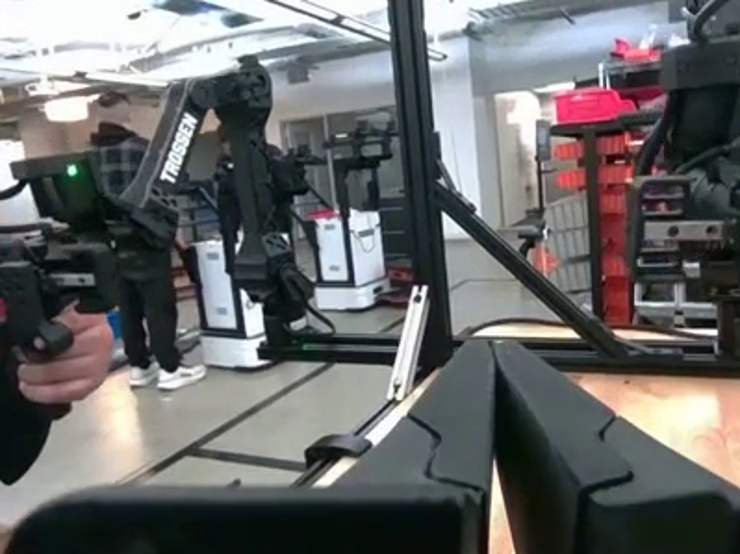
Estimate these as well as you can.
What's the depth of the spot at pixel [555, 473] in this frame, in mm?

63 millimetres

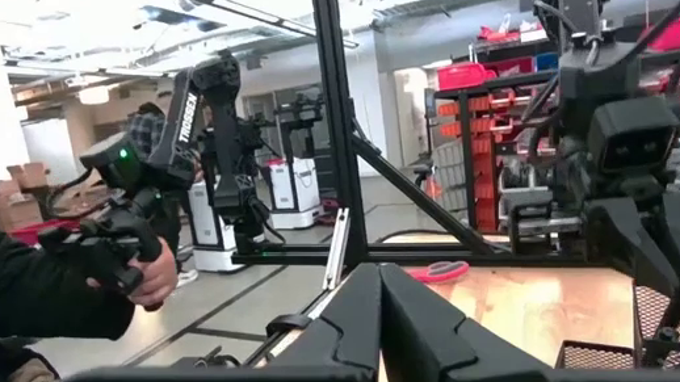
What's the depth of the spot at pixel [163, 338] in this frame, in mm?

2564 millimetres

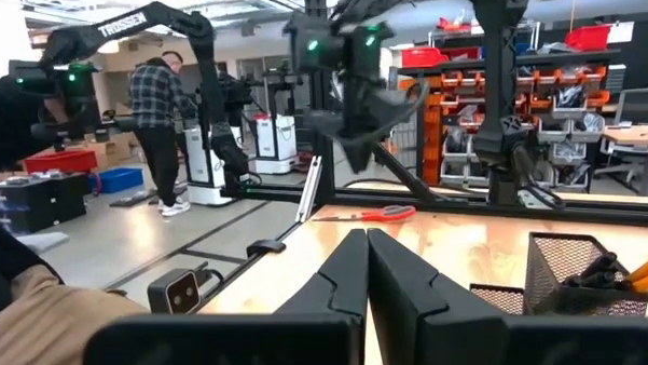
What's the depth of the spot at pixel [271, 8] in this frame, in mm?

4550 millimetres

